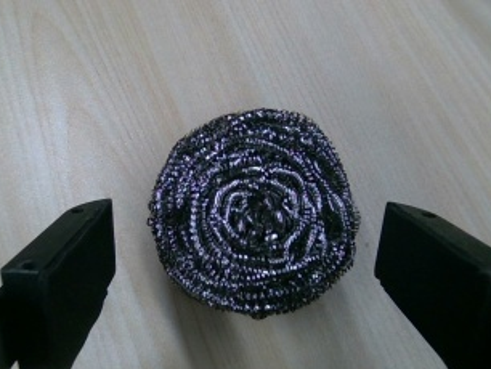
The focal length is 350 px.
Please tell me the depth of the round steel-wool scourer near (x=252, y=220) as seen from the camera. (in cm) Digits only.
8.9
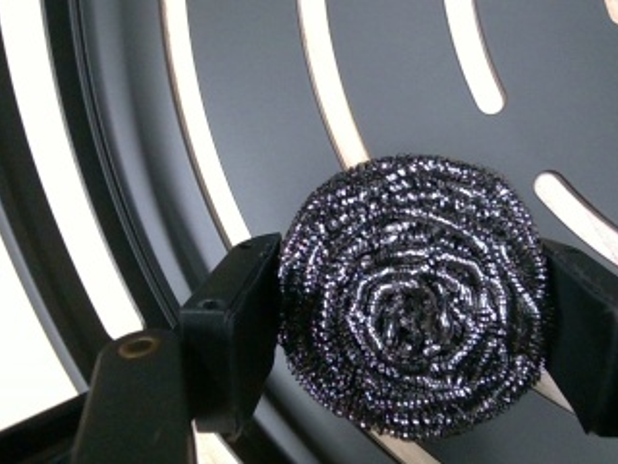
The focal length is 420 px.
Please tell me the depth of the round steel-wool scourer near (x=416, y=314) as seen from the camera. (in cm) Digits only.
6.7
